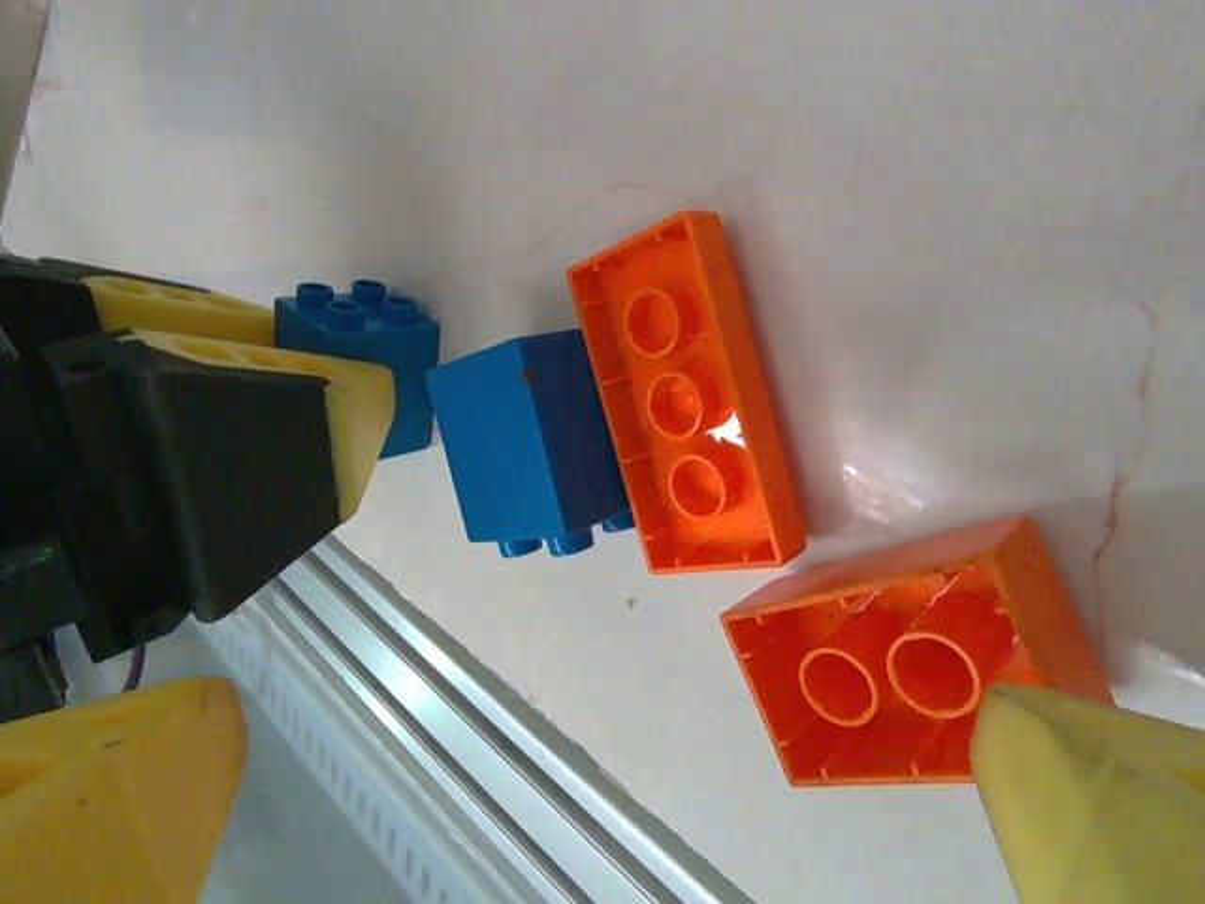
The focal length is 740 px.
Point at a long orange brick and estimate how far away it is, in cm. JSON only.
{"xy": [688, 396], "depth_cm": 14.0}
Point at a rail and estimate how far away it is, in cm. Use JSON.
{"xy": [471, 735], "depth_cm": 23.9}
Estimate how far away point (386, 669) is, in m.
0.27
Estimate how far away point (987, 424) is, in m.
0.11
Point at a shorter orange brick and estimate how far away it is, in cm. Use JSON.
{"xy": [904, 660], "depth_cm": 10.9}
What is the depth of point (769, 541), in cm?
13.5
